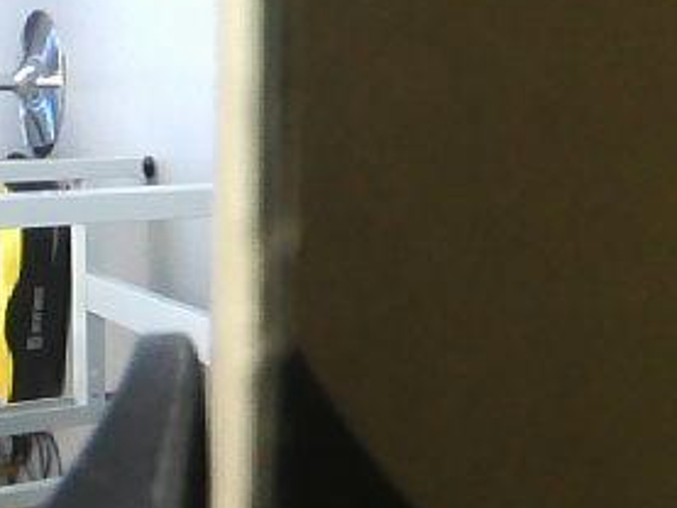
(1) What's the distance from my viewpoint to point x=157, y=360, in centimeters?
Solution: 10.9 cm, roughly.
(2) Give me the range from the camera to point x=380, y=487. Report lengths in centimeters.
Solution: About 9.0 cm from the camera.
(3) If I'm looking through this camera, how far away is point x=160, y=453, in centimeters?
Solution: The depth is 9.3 cm.
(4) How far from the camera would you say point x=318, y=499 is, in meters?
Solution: Estimated at 0.088 m.
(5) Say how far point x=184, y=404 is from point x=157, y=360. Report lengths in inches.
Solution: Around 0.3 in.
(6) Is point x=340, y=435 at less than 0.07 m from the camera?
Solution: Nope.
